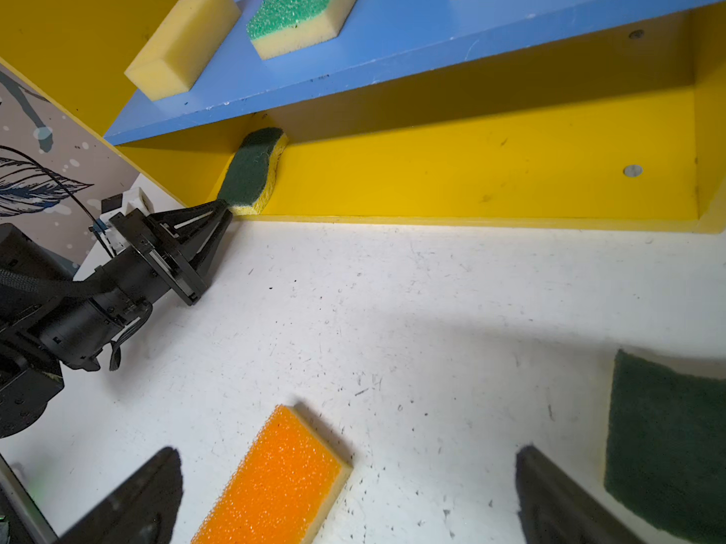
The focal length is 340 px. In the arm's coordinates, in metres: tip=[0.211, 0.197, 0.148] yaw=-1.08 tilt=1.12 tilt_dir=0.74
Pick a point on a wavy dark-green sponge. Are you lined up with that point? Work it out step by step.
Wavy dark-green sponge: at (251, 171)
Going straight down, the gripper lands at: (451, 487)
Error right in the picture ≈ -0.172 m
Error up in the picture ≈ 0.304 m
Picture right, in the arm's axes = (cos(yaw), sin(yaw)) = (cos(-1.08), sin(-1.08)) = (0.471, -0.882)
Picture up, in the arm's axes = (-sin(yaw), cos(yaw)) = (0.882, 0.471)
Move = error right * picture right + error up * picture up = -0.172 * (0.471, -0.882) + 0.304 * (0.882, 0.471) = (0.187, 0.295) m
Goal = tip + move = (0.211, 0.197) + (0.187, 0.295) = (0.398, 0.492) m
Length of the move = sqrt(0.187^2 + 0.295^2) = 0.349 m
Lined up (within 0.02 m)? 0.349 >= 0.02, so no
